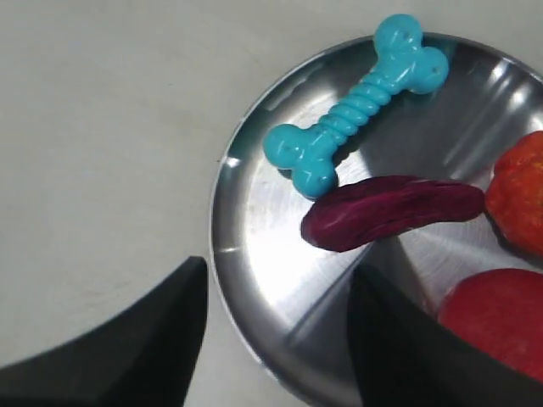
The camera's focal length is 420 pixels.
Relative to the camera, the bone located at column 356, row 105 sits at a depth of 0.28 metres.
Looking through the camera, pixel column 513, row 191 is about 0.24 metres away.
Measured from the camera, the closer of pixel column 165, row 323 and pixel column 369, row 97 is pixel column 165, row 323.
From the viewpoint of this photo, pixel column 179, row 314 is 0.09 metres away.
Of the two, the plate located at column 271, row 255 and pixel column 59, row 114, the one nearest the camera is the plate located at column 271, row 255.
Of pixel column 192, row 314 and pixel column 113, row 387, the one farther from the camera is pixel column 192, row 314.
